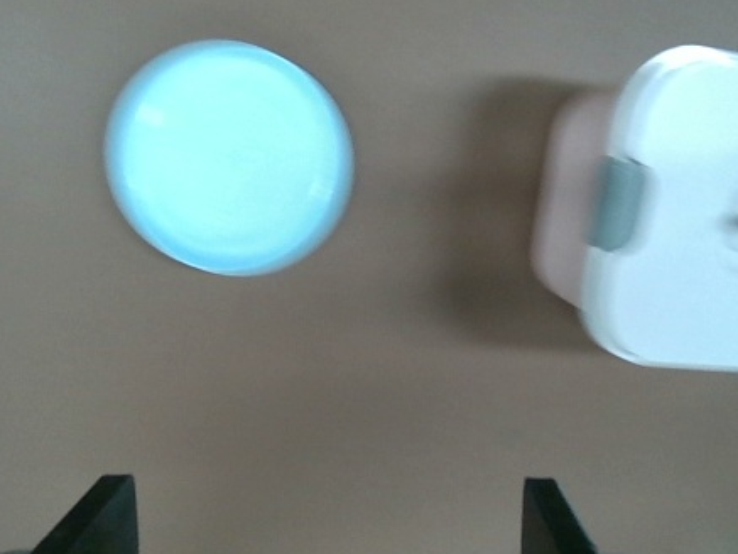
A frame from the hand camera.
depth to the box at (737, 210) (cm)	49.4
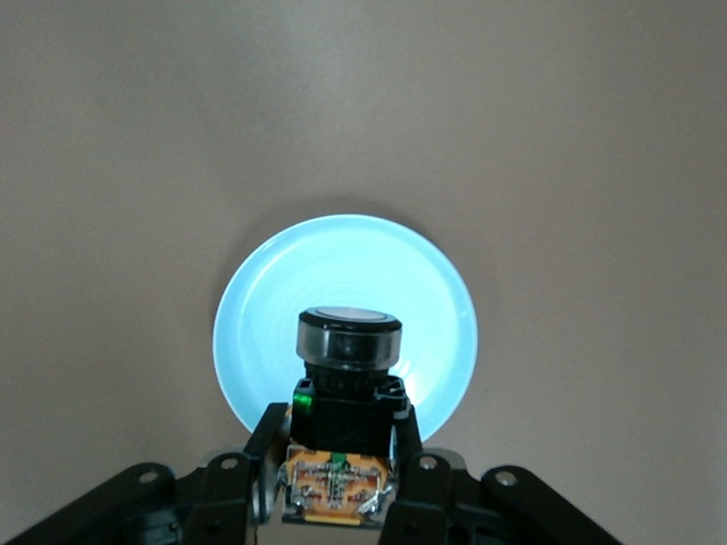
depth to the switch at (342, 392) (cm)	14.5
